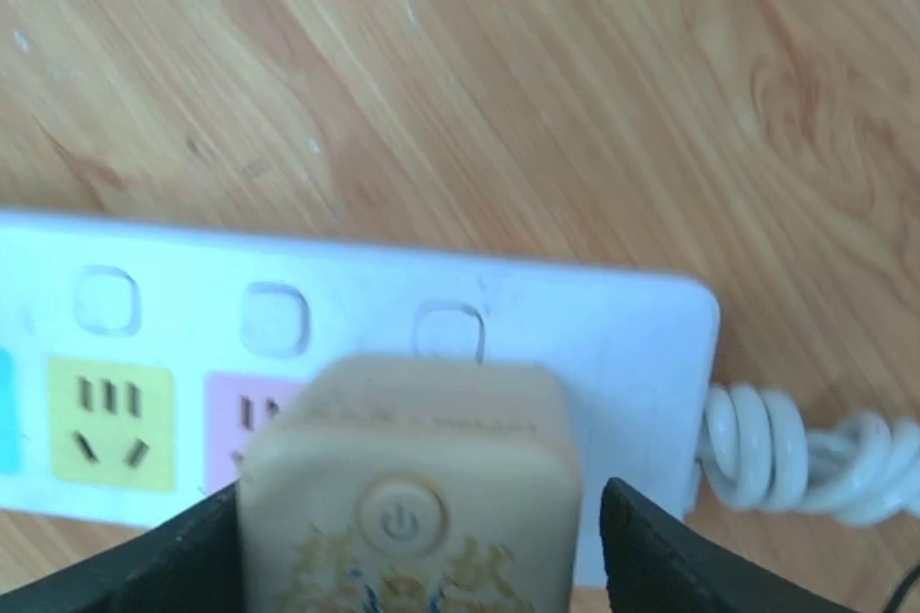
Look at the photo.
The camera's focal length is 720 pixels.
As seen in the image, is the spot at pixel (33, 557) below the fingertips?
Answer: Yes.
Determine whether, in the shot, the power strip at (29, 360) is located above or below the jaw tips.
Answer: The power strip at (29, 360) appears above the jaw tips in the shot.
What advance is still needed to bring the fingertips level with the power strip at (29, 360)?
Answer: About 4.1 cm along the axis.
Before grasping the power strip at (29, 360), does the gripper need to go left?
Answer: yes
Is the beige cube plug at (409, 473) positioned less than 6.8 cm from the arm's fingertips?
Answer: yes
